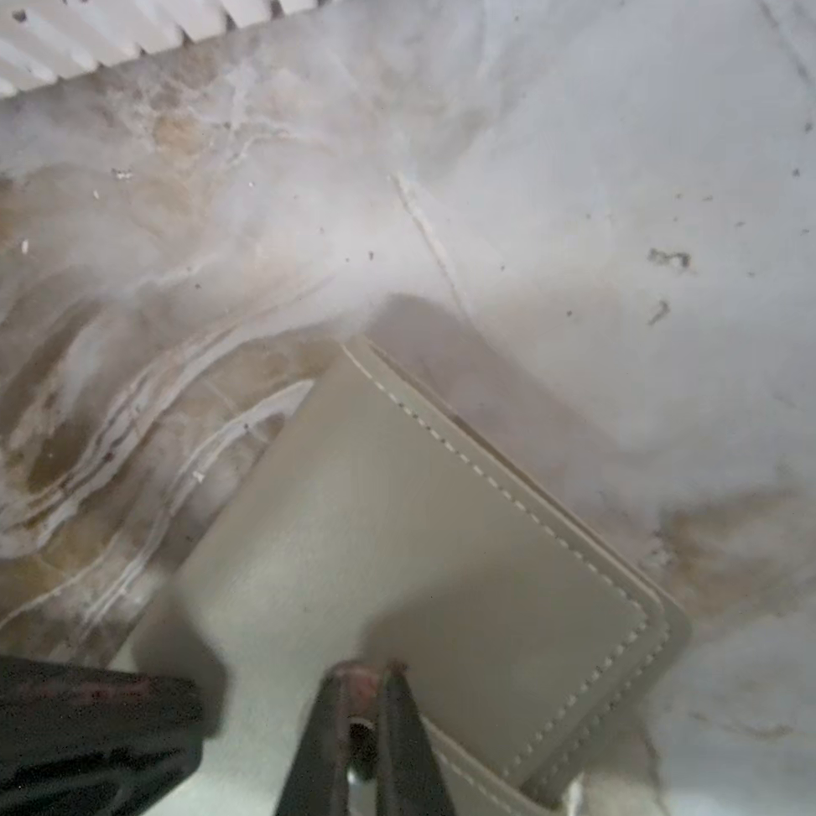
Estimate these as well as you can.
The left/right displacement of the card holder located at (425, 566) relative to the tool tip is 10 millimeters right.
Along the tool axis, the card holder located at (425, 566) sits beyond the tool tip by 13 millimeters.
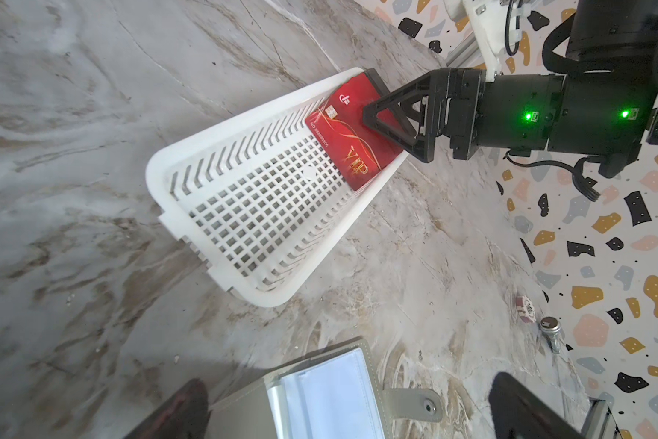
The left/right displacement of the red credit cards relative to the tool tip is 7 millimeters left.
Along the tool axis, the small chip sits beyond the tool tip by 278 millimeters.
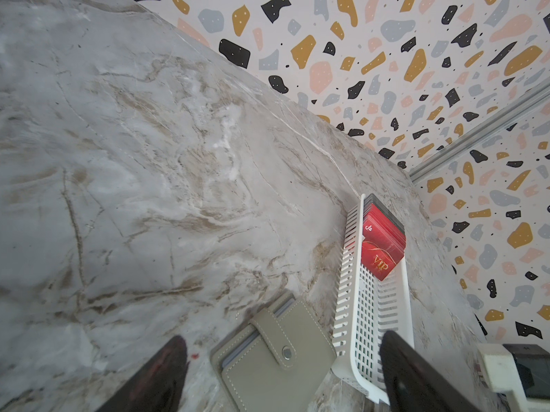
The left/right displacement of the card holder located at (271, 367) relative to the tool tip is 11 millimeters left.
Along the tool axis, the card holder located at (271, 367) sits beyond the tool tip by 61 millimeters.
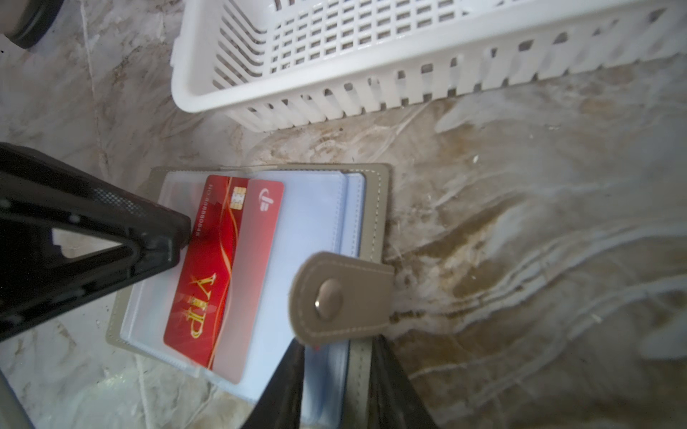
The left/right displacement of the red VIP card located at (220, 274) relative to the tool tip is 60 millimeters left.
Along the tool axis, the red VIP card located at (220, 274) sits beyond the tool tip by 32 millimeters.
